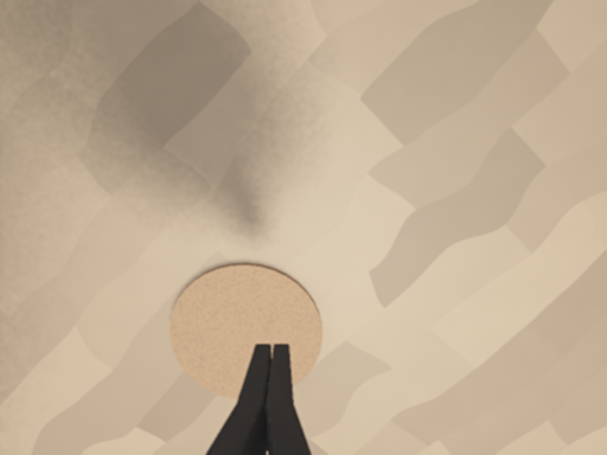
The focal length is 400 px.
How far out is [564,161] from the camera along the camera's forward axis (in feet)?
0.69

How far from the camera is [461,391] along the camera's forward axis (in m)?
0.25

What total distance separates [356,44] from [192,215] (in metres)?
0.12

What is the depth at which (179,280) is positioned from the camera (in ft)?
0.75

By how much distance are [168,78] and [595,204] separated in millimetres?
236

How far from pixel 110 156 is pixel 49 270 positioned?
77mm

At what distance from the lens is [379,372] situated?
0.812 feet

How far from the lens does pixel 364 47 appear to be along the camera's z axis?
0.20 metres

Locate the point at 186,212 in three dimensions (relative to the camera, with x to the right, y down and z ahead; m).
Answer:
(-0.064, -0.008, 0.217)

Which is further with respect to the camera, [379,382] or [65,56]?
[379,382]

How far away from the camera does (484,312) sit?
236 millimetres

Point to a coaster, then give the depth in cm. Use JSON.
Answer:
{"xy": [241, 320], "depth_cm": 23.2}

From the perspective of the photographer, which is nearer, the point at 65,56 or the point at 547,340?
the point at 65,56

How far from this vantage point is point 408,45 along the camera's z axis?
0.19 m

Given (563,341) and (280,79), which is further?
(563,341)

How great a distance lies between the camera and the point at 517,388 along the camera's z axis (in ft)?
0.83

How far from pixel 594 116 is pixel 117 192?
25.2 centimetres

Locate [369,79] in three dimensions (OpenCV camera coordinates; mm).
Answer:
(33, -74, 199)
